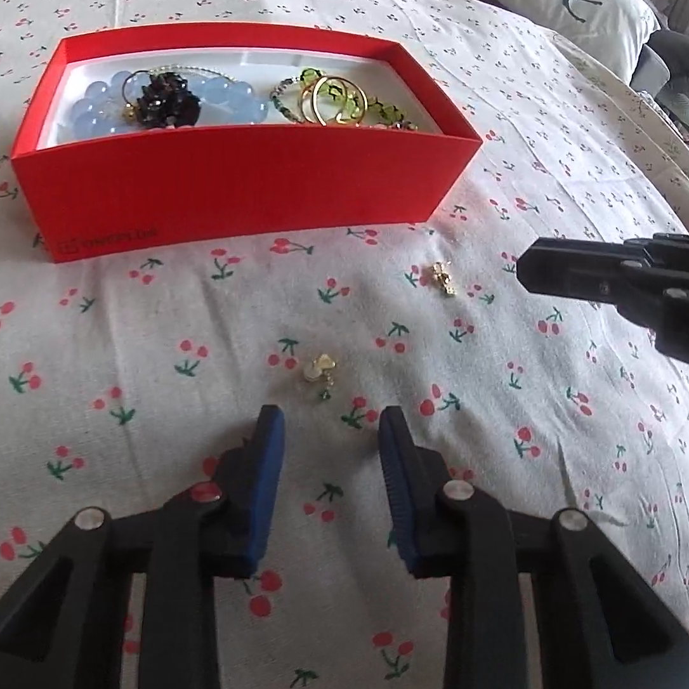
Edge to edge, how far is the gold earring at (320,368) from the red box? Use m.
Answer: 0.055
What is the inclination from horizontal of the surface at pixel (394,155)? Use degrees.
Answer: 89
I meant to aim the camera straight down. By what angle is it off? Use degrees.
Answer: 31
